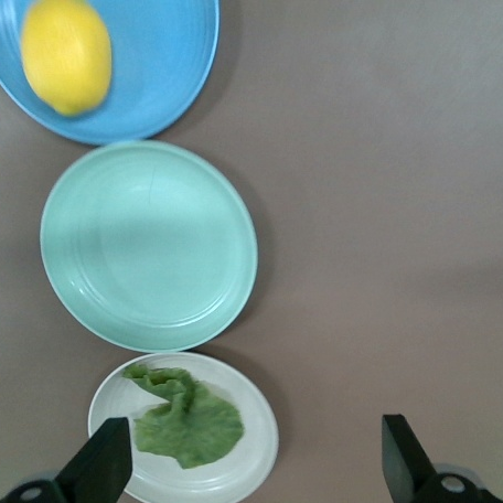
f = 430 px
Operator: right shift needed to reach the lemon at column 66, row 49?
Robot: No.
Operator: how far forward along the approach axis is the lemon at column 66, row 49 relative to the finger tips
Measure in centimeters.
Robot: Approximately 15.6 cm.
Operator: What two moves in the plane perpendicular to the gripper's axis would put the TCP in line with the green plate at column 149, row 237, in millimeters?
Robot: 108 mm left and 60 mm up.
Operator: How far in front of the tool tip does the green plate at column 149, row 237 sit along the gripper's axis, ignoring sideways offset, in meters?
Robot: Approximately 0.224 m.
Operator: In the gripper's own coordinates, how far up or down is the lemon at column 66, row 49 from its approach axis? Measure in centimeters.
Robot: 19.5 cm up.
